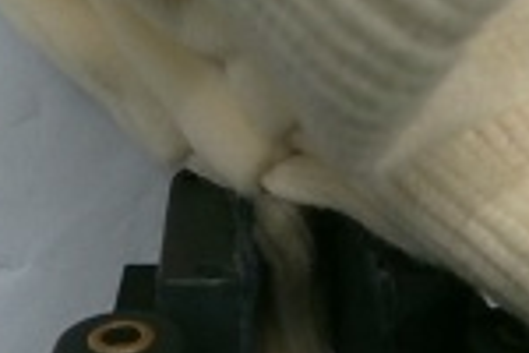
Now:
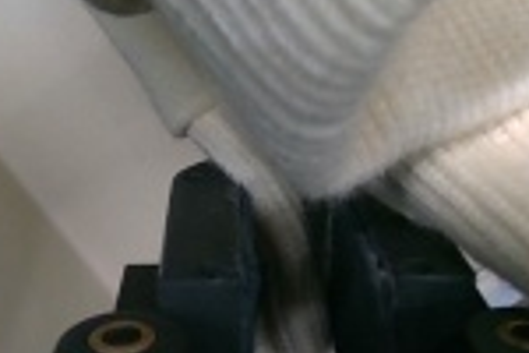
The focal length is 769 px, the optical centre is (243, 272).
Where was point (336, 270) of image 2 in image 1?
on the gripper
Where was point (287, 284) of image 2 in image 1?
moved
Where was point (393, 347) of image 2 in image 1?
on the gripper
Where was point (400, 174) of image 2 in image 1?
moved
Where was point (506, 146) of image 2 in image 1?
moved
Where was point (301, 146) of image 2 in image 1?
moved
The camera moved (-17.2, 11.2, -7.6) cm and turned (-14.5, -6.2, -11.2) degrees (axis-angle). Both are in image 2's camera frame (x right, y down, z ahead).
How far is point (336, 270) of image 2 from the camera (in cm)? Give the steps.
In image 1: it moves with the camera, so can't triangulate
Depth ≈ 10.3 cm
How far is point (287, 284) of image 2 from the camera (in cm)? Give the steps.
In image 1: it moved, so can't triangulate
Depth ≈ 10.6 cm
